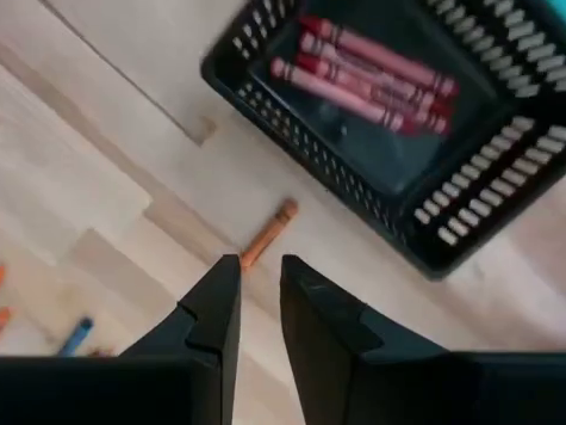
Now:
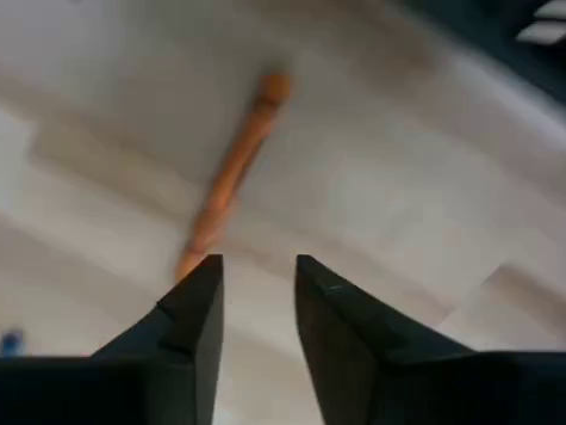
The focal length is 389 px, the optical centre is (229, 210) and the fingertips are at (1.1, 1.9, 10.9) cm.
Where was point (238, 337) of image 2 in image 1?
[252, 367]
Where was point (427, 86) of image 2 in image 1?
[367, 233]
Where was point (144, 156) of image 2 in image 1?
[210, 230]
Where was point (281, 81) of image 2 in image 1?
[294, 206]
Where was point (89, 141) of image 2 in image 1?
[180, 213]
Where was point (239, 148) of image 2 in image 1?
[263, 237]
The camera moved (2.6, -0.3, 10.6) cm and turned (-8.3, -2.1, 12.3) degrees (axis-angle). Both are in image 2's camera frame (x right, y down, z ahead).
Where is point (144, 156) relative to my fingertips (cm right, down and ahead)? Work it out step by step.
Same point in image 1: (210, 230)
Lens distortion: small
With the camera's turn undone = (210, 230) rotated by (8.3, 2.1, -12.3) degrees = (223, 176)
Shift in x = 223 - 144 = 79 px
Pixels from centre = 223 - 229 = -6 px
Depth = (focal length * move right - pixels from centre * move ahead) / shift = (389 * 2.6 - (-6) * 10.6) / 79 = (1011.4 - (-63.6)) / 79 = 1075 / 79 = 13.6 cm
Right of the camera = (x - centre x) * depth / focal length = (144 - 229) * 13.6 / 389 = -3.0 cm
Down from the camera = (y - centre y) * depth / focal length = (156 - 210) * 13.6 / 389 = -1.9 cm
Offset = (right, down, depth) - fingertips = (-3.0, -1.9, 13.6) - (1.1, 1.9, 10.9) = (-4.1, -3.8, 2.7) cm
Would the fingertips close on that exact spot? no
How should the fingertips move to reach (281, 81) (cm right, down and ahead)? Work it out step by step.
Same point in image 1: (294, 206)
Lens distortion: small
With the camera's turn undone = (294, 206) rotated by (8.3, 2.1, -12.3) degrees = (301, 134)
Shift in y = 134 - 81 = 53 px
Pixels from centre = 134 - 210 = -76 px
Depth = (focal length * move down - pixels from centre * move ahead) / shift = (389 * (-0.3) - (-76) * 10.6) / 53 = (-116.7 - (-805.6)) / 53 = 688.9 / 53 = 13.0 cm
Right of the camera = (x - centre x) * depth / focal length = (281 - 229) * 13.0 / 389 = 1.7 cm
Down from the camera = (y - centre y) * depth / focal length = (81 - 210) * 13.0 / 389 = -4.3 cm
Offset = (right, down, depth) - fingertips = (1.7, -4.3, 13.0) - (1.1, 1.9, 10.9) = (0.6, -6.2, 2.1) cm
Would the fingertips close on that exact spot? no
